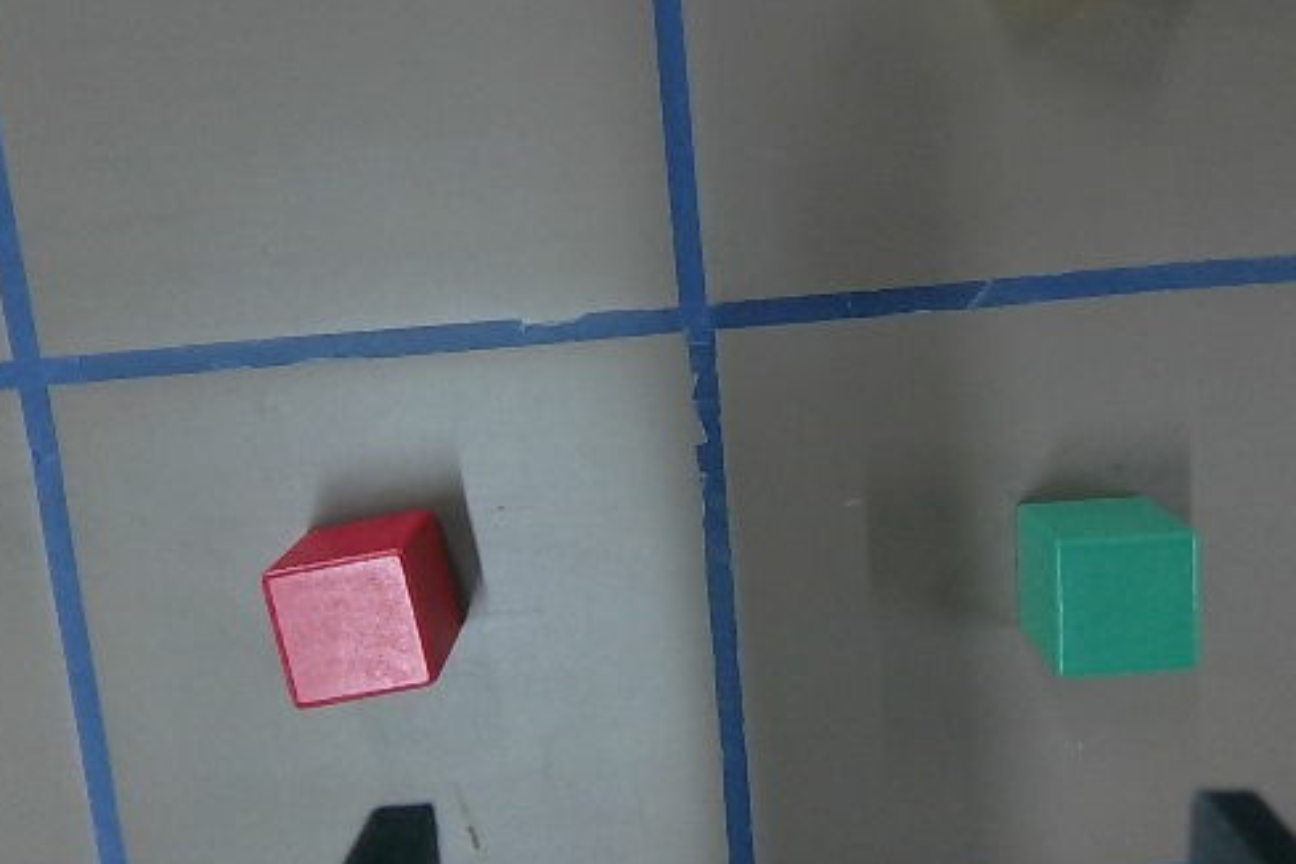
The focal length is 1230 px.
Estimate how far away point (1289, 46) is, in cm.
43.5
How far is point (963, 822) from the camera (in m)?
0.481
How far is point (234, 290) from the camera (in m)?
0.438
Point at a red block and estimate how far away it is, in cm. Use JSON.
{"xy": [364, 597], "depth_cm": 40.3}
